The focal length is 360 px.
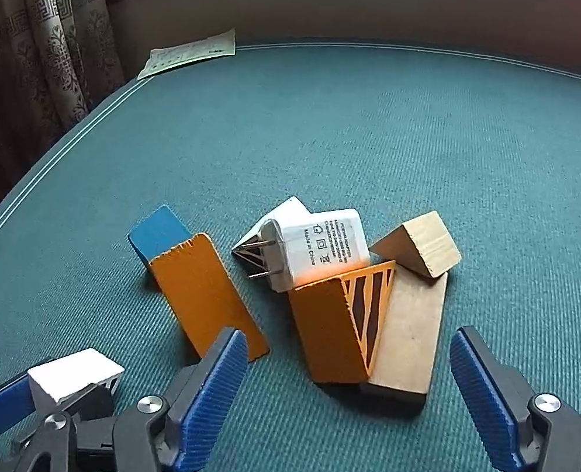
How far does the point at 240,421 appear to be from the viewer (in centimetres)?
13.3

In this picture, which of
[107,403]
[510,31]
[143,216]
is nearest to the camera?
[107,403]

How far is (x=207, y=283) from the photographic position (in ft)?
0.492

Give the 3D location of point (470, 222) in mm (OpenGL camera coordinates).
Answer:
(100, 7, -183)

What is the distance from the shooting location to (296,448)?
122mm

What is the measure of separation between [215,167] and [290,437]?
19.2cm

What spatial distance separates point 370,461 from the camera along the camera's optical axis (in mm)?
114

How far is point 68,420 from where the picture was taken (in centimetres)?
6.9

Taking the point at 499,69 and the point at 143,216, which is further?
the point at 499,69

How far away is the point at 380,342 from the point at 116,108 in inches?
15.96

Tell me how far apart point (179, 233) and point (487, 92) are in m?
0.298

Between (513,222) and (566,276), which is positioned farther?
(513,222)

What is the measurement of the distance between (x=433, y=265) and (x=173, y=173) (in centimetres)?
19.9

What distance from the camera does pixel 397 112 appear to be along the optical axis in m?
0.277

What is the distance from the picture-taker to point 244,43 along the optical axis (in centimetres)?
47.2

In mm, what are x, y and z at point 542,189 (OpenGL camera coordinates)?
(162, 31, -191)

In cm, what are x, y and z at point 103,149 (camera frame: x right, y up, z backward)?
(-18.8, 8.3, -31.7)

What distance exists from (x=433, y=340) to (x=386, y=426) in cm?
3.9

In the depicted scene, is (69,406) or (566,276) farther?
(566,276)

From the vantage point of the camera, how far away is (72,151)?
1.095ft

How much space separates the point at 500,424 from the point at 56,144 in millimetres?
463

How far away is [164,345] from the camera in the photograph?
0.537 ft

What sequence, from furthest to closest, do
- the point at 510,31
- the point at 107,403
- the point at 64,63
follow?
the point at 64,63, the point at 510,31, the point at 107,403
